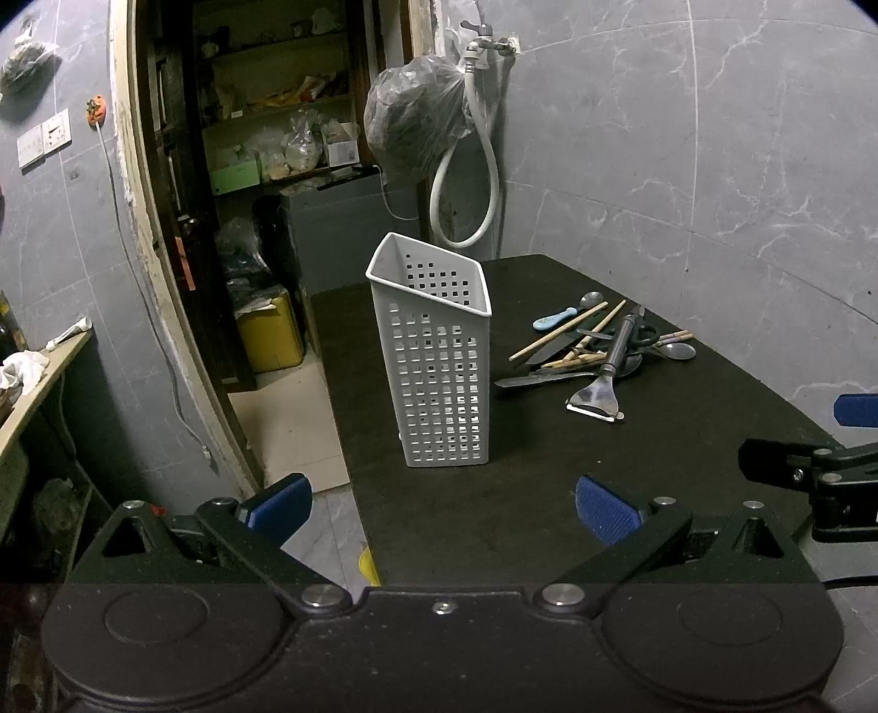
Quick question, how long is the tall white perforated utensil holder (cm)?
=> Looks like 21.0 centimetres.
Tell me the width of the tall white perforated utensil holder in the real world. Use cm.
=> I'd put it at 7.8 centimetres.
Which is the more faraway one, the tall white perforated utensil holder or the metal peeler?
=> The farther one is the metal peeler.
In three-dimensional space, how far apart are the tall white perforated utensil holder at column 436, row 356 and the black table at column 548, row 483 (cm)?
=> 14.9 centimetres
